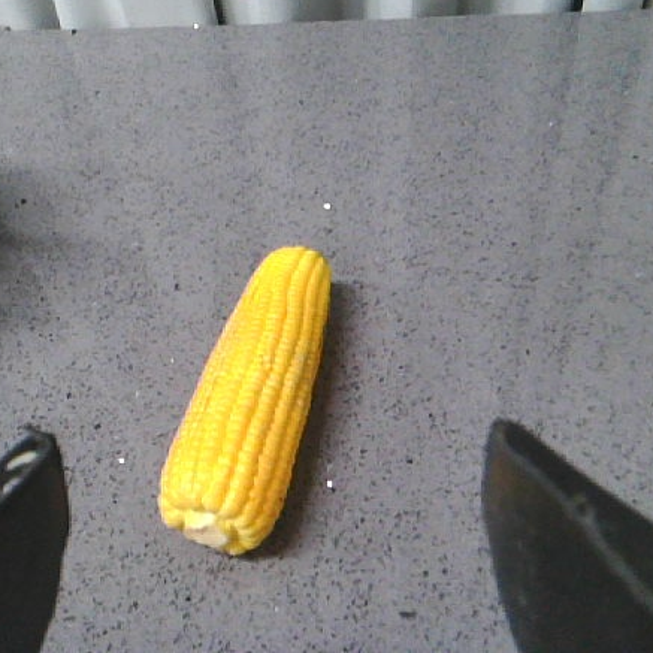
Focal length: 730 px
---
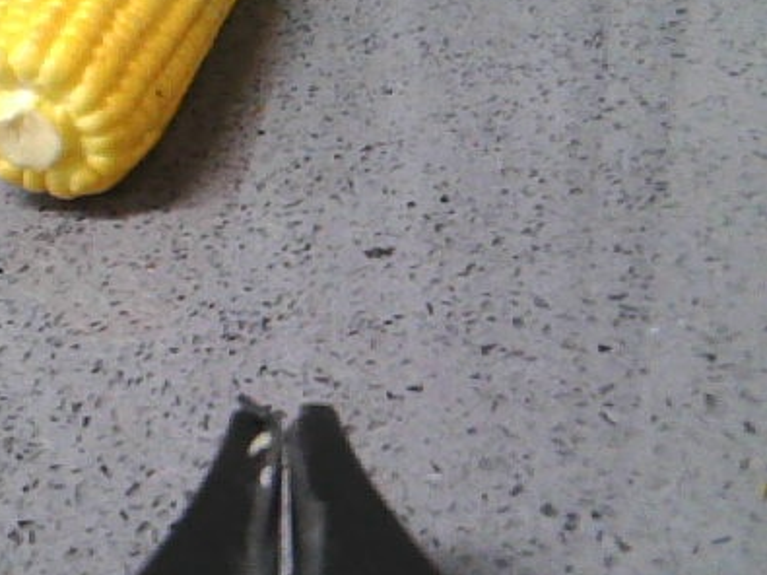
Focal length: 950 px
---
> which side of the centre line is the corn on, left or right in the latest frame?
Left
